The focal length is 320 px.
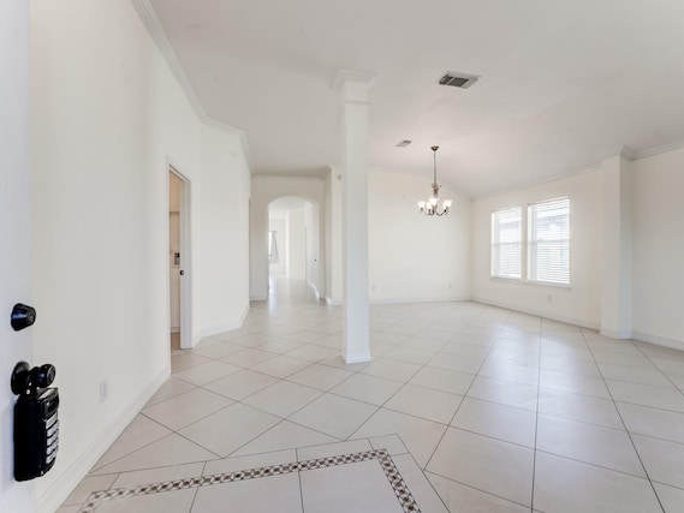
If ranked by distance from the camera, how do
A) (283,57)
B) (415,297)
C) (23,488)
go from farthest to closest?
(415,297) → (283,57) → (23,488)

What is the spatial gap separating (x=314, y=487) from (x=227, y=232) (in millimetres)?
3720

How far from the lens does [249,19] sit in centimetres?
254

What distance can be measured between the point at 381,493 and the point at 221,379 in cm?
190

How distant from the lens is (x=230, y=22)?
2.57 m

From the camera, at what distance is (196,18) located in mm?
2525

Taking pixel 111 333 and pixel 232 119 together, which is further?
pixel 232 119

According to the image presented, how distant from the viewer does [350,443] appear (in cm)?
198

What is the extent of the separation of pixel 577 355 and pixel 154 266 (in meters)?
4.54

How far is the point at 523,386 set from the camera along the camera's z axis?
2808mm

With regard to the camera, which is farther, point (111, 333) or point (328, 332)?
point (328, 332)

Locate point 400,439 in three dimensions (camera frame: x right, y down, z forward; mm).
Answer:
(378, 1167, 2030)

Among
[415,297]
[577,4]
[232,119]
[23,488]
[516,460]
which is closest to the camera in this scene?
[23,488]

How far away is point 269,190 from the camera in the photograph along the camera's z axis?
25.4 feet

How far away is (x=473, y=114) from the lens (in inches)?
166

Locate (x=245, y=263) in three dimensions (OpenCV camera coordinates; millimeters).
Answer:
(-1721, 128, 5729)

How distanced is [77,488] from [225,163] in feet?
12.9

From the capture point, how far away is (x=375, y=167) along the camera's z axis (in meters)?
6.89

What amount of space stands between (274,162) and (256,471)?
583cm

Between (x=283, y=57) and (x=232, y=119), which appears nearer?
(x=283, y=57)

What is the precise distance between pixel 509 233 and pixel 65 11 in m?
6.98

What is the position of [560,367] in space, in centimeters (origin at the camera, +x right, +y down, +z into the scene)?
(228, 115, 328)

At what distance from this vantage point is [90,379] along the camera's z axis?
70.5 inches
